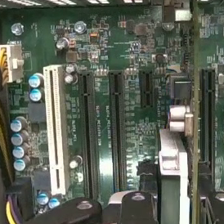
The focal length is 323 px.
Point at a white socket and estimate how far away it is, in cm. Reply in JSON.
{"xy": [57, 129], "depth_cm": 20.9}
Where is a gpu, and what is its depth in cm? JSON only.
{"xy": [175, 157], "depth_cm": 13.0}
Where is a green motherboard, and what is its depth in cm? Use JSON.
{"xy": [131, 50], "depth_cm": 21.8}
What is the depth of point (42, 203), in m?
0.221
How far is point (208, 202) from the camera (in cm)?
10.5
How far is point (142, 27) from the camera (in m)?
0.214
